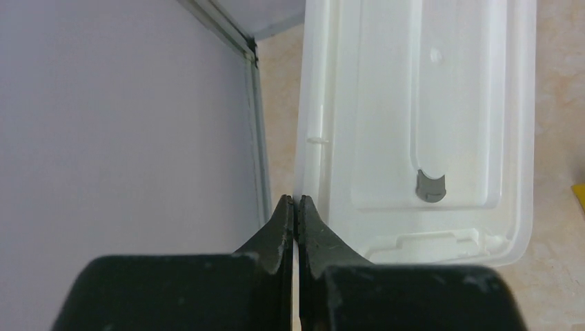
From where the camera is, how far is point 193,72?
0.42 metres

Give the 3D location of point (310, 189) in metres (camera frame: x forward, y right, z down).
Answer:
(0.141, 0.006, 0.011)

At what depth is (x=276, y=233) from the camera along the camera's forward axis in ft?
0.31

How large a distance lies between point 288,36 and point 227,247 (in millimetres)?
344

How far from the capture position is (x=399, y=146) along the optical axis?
0.563 feet

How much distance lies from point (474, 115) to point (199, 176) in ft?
1.03

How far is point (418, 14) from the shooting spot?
179 millimetres

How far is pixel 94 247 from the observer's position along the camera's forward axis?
248mm

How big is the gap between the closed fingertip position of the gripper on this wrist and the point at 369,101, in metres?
0.07

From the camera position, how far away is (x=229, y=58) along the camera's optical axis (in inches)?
20.26

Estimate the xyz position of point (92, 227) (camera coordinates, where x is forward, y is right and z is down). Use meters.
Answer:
(0.250, -0.174, 0.052)

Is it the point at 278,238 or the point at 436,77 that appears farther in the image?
the point at 436,77

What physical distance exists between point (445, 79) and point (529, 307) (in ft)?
0.87

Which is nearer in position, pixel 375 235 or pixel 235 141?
pixel 375 235

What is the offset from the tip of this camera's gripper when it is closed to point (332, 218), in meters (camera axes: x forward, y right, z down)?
(-0.002, 0.017, 0.007)

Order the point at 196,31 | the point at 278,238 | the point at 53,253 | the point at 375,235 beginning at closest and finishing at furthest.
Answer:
the point at 278,238, the point at 375,235, the point at 53,253, the point at 196,31

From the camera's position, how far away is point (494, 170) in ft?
0.66

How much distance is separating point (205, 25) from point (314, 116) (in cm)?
41.5

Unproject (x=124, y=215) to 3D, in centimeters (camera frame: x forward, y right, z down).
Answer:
(27.9, -16.3, 4.7)

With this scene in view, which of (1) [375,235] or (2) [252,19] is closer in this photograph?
(1) [375,235]

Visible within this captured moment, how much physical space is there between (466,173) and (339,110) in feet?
0.36

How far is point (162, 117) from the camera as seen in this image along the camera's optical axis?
13.69 inches

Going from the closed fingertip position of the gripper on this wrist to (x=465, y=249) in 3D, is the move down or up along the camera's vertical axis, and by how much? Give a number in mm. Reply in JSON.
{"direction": "down", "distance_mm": 35}

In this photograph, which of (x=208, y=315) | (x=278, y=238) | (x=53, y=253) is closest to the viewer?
(x=208, y=315)

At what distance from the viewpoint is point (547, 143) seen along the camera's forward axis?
0.32m

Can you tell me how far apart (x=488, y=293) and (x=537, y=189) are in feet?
1.20

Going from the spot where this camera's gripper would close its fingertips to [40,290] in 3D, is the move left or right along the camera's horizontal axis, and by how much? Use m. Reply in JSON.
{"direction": "left", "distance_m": 0.182}
